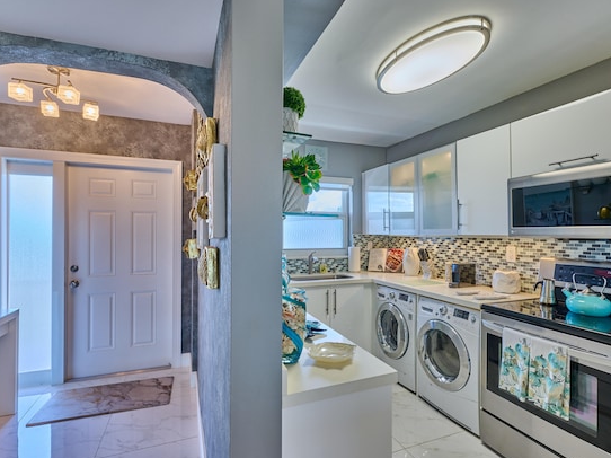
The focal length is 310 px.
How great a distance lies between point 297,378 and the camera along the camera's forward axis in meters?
1.16

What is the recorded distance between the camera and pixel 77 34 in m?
1.38

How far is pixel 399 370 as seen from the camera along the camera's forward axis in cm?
290

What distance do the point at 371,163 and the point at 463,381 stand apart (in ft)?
8.55

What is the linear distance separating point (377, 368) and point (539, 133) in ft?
6.39

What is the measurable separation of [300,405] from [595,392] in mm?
1526

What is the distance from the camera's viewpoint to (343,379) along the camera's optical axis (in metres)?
1.16

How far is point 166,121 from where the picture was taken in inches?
119

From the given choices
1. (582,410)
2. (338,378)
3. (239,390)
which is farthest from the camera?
(582,410)

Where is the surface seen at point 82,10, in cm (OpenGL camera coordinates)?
(-93, 91, -123)

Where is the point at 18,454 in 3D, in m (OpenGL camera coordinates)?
(-1.82, -1.42, -1.84)

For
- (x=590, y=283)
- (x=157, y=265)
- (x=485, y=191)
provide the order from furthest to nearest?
(x=157, y=265), (x=485, y=191), (x=590, y=283)

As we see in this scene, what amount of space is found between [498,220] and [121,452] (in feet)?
10.1

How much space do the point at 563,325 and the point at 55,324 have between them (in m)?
3.76

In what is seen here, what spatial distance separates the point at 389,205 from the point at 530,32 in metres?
1.99

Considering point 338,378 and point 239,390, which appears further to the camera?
point 338,378

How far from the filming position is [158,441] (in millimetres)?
2028

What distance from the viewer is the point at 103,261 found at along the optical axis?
2.89 m

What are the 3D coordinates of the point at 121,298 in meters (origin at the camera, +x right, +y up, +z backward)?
(-1.83, -0.68, -2.96)

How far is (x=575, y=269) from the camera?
2.19 meters

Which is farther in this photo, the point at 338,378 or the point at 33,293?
the point at 33,293

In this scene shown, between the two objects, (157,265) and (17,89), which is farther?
(157,265)

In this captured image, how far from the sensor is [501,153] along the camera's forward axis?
7.90 ft
